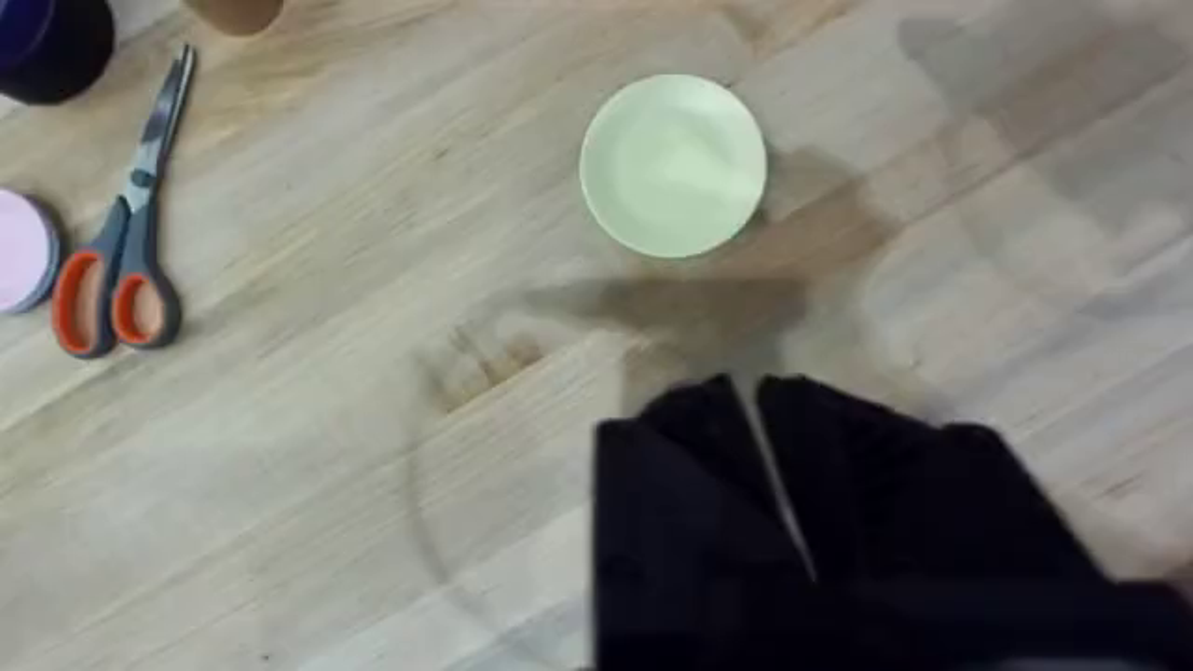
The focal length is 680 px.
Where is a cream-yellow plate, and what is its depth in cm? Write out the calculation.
Position in the image: (673, 157)
Edge pixels: (580, 166), (765, 166)
Apparent span = 765 - 580 = 185 px
Real span ~ 11.4 cm
Depth = focal length * real span / apparent span = 680 * 11.4 / 185 = 41.9 cm
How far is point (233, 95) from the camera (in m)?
0.442
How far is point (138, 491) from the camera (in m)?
0.437
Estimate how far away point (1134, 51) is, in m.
0.418
